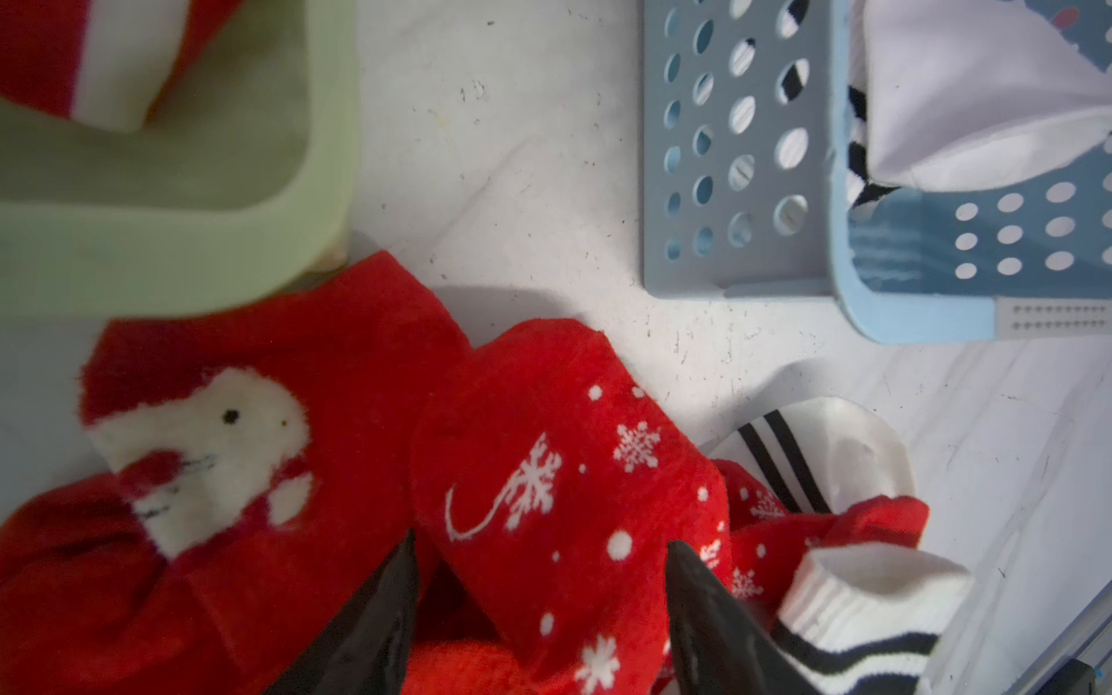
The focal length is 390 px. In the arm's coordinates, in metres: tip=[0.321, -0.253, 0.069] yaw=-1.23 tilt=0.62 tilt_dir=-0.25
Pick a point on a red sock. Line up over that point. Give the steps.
Red sock: at (541, 470)
Where the gripper would land: (539, 552)
Gap right in the picture: about 0.001 m
Gap up in the picture: about 0.019 m
Picture right, in the arm's axes = (cos(yaw), sin(yaw)) = (cos(-1.23), sin(-1.23)) = (0.334, -0.942)
Picture up, in the arm's axes = (-sin(yaw), cos(yaw)) = (0.942, 0.334)
Move = gap right * picture right + gap up * picture up = 0.001 * (0.334, -0.942) + 0.019 * (0.942, 0.334) = (0.018, 0.005) m
Target = tip + move = (0.321, -0.253) + (0.018, 0.005) = (0.339, -0.248) m
Length of the move = sqrt(0.018^2 + 0.005^2) = 0.019 m
Lined up to begin with (within 0.02 m)? 0.019 < 0.02, so yes
